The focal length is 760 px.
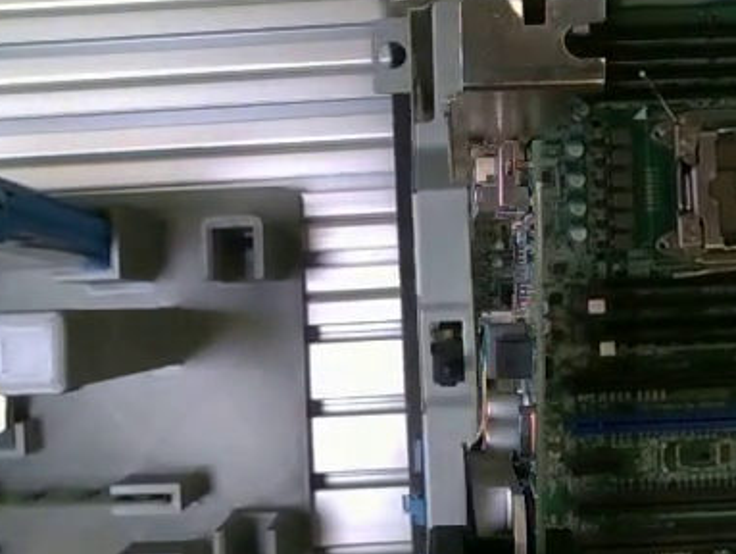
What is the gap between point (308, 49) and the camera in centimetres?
40.8

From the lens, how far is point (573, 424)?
367 millimetres

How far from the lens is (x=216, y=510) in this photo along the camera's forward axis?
403 mm

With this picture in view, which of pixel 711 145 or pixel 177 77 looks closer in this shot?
pixel 711 145

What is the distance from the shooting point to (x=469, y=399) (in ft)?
0.749

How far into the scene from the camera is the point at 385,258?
1.317 ft

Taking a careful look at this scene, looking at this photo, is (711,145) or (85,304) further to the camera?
(85,304)

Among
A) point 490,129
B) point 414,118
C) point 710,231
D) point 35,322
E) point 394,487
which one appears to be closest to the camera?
point 490,129

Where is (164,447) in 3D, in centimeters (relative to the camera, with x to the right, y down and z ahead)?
(-10.6, 9.0, 40.7)

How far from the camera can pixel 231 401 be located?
405mm

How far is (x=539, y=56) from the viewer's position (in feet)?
0.478

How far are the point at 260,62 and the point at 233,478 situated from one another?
0.218m

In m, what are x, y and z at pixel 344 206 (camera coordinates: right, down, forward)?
(-0.011, -0.036, 0.404)

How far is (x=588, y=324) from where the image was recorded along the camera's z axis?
362mm

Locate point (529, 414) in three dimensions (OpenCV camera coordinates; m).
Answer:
(0.036, 0.030, 0.163)

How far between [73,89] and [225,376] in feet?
0.560

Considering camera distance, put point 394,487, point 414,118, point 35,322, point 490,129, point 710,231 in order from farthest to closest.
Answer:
point 394,487, point 710,231, point 35,322, point 414,118, point 490,129

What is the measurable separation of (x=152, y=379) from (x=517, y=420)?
284mm

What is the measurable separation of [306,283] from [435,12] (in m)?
0.188

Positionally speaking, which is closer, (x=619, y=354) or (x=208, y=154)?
(x=619, y=354)

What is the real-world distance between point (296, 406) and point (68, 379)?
0.483 feet

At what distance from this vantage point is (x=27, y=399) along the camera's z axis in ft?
1.355

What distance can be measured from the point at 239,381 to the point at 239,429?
2.5cm
